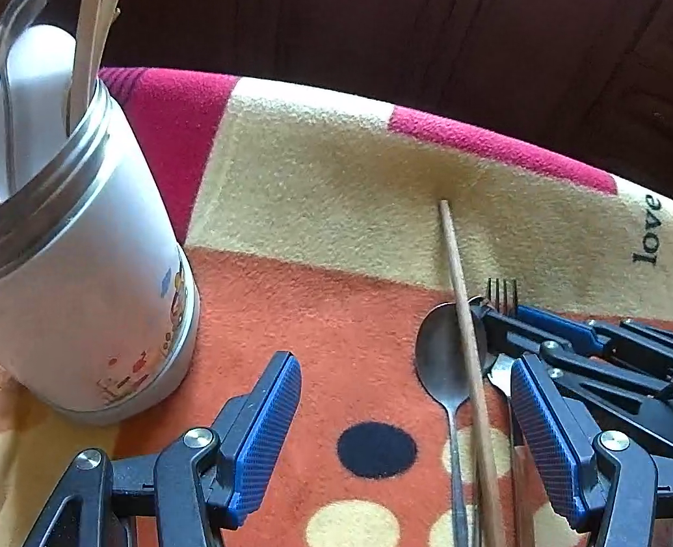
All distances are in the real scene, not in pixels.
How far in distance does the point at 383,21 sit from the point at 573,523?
90.8 centimetres

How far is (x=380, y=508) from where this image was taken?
6.26 inches

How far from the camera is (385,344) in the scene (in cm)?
20.2

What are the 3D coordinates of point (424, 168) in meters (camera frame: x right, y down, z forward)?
(0.049, -0.060, 0.218)

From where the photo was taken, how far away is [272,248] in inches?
8.45

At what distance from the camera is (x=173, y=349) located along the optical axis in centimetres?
16.2

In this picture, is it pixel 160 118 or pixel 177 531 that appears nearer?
pixel 177 531

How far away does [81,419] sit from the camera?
152 mm

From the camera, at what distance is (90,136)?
3.56 inches

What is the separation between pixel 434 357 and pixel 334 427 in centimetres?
6.2

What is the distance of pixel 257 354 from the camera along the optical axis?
19.2 cm

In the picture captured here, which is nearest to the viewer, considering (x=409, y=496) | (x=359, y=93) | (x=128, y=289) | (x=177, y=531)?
(x=177, y=531)

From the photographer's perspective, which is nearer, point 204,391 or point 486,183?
point 204,391

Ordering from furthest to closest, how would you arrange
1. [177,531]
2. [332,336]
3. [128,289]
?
[332,336]
[128,289]
[177,531]

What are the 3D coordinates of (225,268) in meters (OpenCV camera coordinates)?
(-0.060, -0.003, 0.211)

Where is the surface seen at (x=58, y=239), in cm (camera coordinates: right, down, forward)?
(-7.4, -0.8, 8.7)

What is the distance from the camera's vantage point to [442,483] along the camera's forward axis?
167mm

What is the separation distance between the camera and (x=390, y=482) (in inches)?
6.54

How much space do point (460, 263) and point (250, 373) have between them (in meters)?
0.123

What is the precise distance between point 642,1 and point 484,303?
842mm

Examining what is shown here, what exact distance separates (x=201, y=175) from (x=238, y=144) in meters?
0.027

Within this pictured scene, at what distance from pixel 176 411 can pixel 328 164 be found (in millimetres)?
150

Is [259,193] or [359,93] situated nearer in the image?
[259,193]
